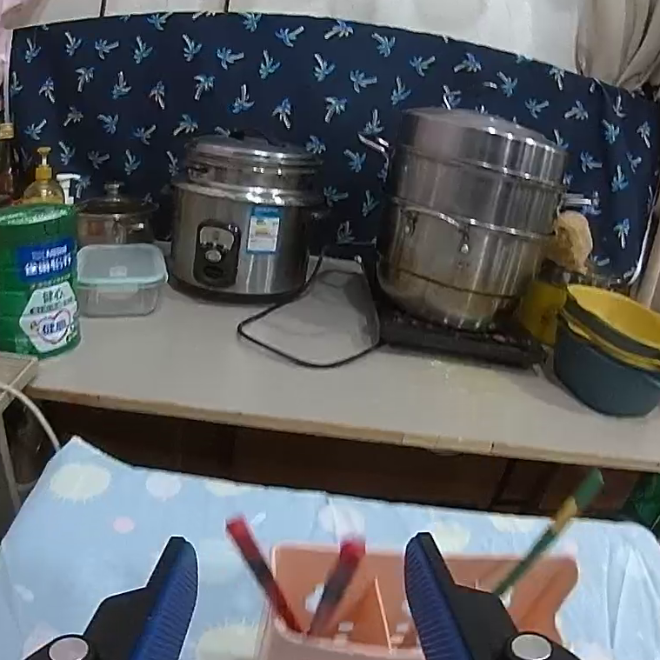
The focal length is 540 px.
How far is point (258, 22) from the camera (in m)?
0.85
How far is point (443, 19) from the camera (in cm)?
91.9
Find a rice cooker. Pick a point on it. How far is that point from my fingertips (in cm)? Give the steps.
Where the fingertips would meet: pixel (297, 545), depth ≈ 13.1 cm
Rice cooker: pixel (250, 201), depth ≈ 77.4 cm
Ahead = object depth - fingertip depth = 77.4 - 13.1 = 64.3 cm
Right of the fingertips ≈ -7.2 cm
Down from the fingertips ≈ -34.7 cm
Distance = √(ahead² + right² + down²) = √(64.3² + (-7.2)² + (-34.7)²) = 73.4 cm
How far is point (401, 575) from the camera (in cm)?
28.7
